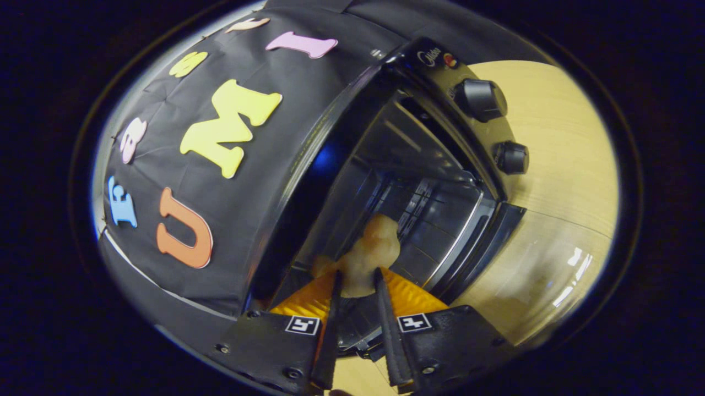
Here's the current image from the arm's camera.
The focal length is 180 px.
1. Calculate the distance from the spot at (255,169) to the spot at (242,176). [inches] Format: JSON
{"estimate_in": 2.2}
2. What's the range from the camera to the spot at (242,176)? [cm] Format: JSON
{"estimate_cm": 49.8}
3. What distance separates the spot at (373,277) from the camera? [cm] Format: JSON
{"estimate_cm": 11.8}
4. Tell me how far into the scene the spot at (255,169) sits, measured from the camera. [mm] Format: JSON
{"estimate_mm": 507}
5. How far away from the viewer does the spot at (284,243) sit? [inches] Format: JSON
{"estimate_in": 3.3}
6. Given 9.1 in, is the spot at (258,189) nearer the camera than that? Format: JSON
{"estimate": false}
